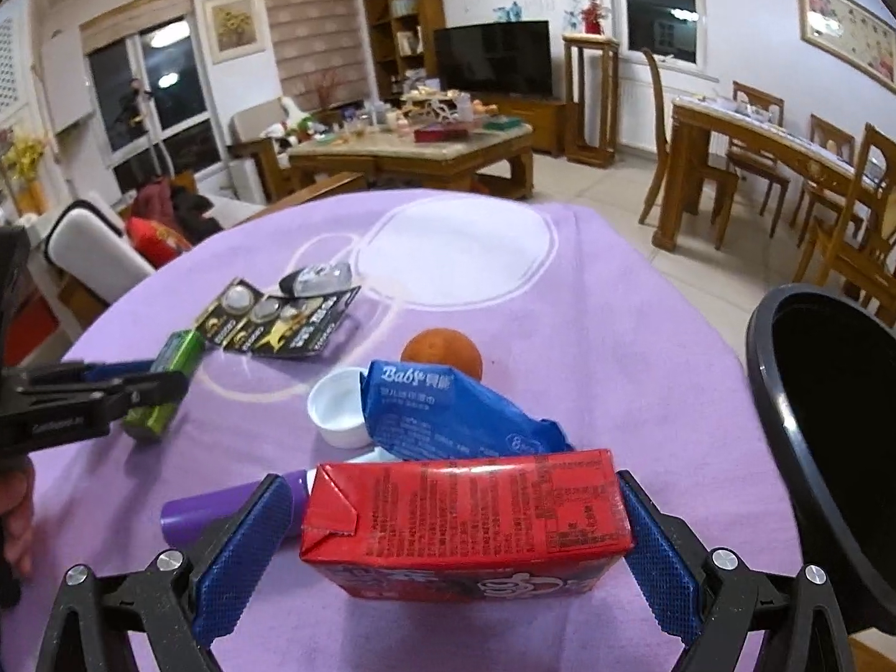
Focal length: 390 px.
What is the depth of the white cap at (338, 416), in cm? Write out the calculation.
Real size ≈ 3.6 cm
Edge pixels: (335, 370), (341, 449)
Size in pixels = √((341 - 335)² + (449 - 370)²) = 79 px
Depth = focal length · real size / size in pixels = 390 · 3.6 / 79 = 17.8 cm
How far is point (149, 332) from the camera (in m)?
0.26
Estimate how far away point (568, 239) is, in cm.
26.8
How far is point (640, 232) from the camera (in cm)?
174.5
